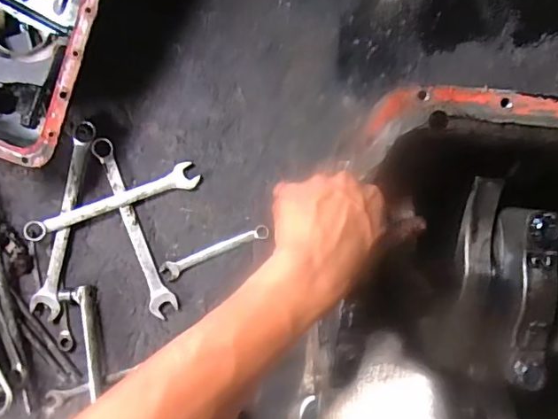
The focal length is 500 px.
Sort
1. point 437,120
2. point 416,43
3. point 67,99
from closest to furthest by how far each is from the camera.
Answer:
point 437,120, point 67,99, point 416,43

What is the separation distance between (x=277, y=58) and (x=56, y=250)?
1.946 feet

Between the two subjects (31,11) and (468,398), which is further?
(31,11)

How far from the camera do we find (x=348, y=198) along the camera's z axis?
1.208 ft

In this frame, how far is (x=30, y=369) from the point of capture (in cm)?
101.6

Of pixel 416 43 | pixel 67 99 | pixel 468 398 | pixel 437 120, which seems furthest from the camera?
pixel 416 43

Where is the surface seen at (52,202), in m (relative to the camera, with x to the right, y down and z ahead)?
(-0.461, -0.014, 0.998)

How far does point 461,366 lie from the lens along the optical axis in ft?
1.74

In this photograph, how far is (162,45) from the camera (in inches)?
39.14

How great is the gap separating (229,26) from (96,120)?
12.95 inches

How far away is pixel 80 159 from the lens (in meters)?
0.98

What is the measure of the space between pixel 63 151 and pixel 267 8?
0.50m

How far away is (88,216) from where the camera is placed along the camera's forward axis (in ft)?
3.25

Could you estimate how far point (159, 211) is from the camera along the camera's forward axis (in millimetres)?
1006

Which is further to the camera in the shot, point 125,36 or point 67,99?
point 125,36

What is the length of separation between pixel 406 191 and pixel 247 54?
2.049ft

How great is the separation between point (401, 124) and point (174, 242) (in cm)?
67.1

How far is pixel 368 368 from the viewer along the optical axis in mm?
368

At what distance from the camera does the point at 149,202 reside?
1004 millimetres

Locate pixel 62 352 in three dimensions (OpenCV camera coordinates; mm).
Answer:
(-447, 295, 1011)

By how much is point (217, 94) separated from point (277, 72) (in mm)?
129

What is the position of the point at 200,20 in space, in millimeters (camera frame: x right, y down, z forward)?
(-157, -377, 988)

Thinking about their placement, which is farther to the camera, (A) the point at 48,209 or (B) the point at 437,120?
(A) the point at 48,209
